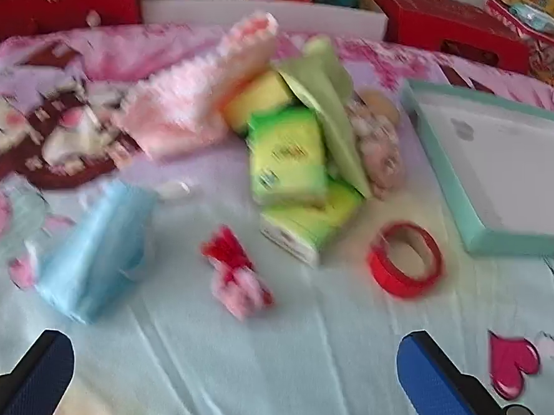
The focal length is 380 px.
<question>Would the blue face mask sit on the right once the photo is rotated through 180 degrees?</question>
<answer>Yes</answer>
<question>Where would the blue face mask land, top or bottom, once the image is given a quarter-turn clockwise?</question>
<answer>Top</answer>
